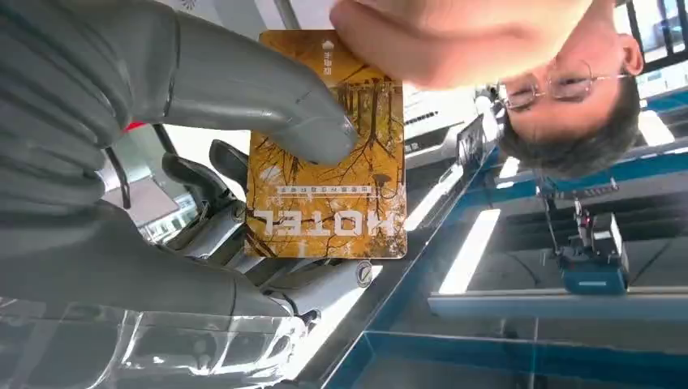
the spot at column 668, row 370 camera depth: 1.54 m
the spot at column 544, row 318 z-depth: 2.21 m
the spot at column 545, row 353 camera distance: 1.84 m
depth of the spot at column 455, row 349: 2.12 m
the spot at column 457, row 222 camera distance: 3.93 m
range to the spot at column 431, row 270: 3.25 m
